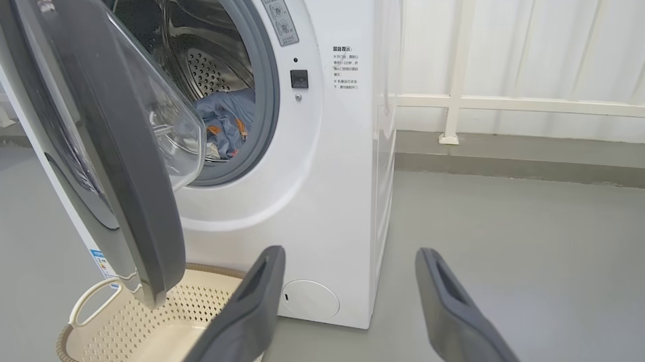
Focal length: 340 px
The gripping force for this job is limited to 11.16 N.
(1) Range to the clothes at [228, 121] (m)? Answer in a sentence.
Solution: From the viewpoint of this photo, the clothes at [228, 121] is 0.579 meters away.
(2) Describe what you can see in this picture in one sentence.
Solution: A white front-loading washing machine stands on a grey floor with its door open and blue and orange fabric in its drum, while a cream perforated basket sits below and two dark gripper fingers show at the bottom.
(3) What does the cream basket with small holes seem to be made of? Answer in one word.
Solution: Plastic
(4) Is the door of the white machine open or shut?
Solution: The door is open.
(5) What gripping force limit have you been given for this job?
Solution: The gripping force limit is 11.16 N.
